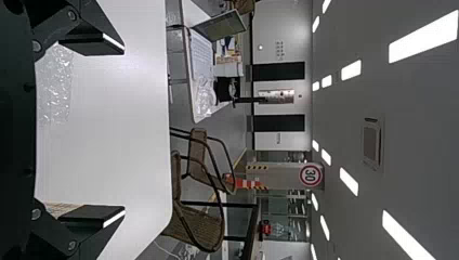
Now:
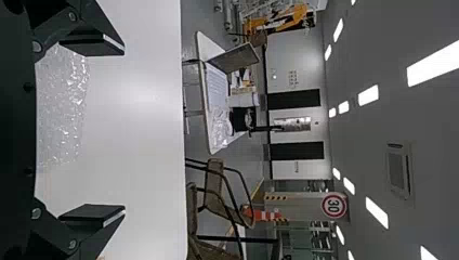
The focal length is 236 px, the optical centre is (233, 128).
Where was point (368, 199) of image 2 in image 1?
[342, 170]
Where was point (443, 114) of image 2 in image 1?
[417, 91]
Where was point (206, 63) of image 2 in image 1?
[190, 29]
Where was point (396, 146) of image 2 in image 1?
[371, 120]
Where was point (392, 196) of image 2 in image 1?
[364, 167]
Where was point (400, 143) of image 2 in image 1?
[375, 117]
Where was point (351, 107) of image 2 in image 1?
[334, 82]
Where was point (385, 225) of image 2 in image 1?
[355, 193]
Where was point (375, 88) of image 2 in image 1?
[358, 63]
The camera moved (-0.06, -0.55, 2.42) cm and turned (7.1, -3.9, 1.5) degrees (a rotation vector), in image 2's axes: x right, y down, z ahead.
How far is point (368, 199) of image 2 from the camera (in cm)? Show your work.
In image 1: (342, 170)
Lens distortion: small
Without the rotation = (342, 170) rotated by (-7.1, 3.9, -1.5) degrees = (367, 200)
Disparity in x = 367 - 368 = -1 px, too small to triangulate
Depth: about 513.3 cm
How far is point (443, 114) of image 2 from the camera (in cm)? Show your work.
In image 1: (417, 91)
Lens distortion: small
Without the rotation = (417, 91) rotated by (-7.1, 3.9, -1.5) degrees = (441, 114)
Disparity in x = 441 - 443 = -2 px, too small to triangulate
Depth: about 257.0 cm
